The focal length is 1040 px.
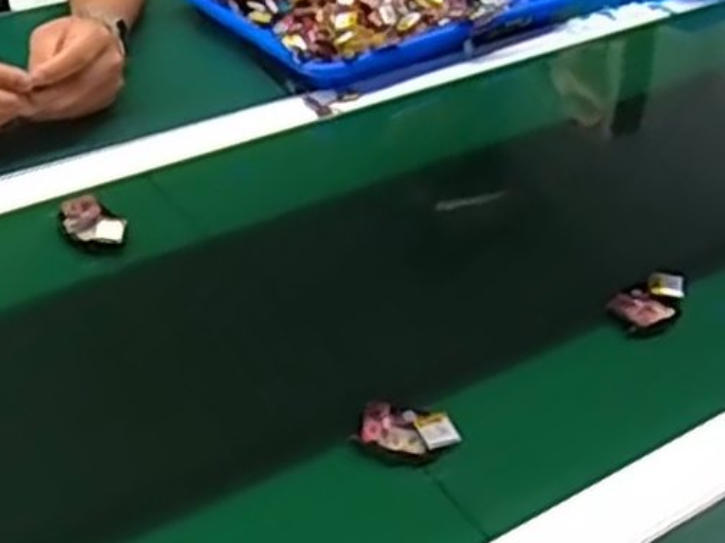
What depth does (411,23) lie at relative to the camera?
3.151 feet

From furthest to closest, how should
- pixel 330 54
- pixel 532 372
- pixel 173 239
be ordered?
pixel 330 54 > pixel 173 239 > pixel 532 372

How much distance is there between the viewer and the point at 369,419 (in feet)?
1.92

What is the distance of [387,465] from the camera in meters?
0.57

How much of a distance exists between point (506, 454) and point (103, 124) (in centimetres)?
48.4

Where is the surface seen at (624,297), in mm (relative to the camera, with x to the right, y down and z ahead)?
(169, 16, 695)

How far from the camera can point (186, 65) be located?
0.94 m

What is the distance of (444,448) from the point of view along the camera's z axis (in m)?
0.58

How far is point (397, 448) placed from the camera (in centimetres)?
57.7

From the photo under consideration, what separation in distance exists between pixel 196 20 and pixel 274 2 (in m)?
0.08

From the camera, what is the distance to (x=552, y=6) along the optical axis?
1027mm

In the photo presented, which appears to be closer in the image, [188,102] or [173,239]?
[173,239]

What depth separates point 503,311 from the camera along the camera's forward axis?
174.3cm

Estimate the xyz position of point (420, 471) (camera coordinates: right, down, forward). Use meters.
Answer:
(0.031, 0.110, 0.577)

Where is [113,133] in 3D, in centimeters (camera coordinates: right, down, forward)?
(-21.7, -12.1, 88.4)

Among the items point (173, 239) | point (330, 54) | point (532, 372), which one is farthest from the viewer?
point (330, 54)

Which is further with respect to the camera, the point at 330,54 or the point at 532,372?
the point at 330,54

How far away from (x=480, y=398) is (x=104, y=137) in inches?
17.29

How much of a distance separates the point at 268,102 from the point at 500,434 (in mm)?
402

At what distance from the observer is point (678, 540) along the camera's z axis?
1.825 ft

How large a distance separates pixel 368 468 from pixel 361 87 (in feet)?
1.41

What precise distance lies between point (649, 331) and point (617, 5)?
1.732ft
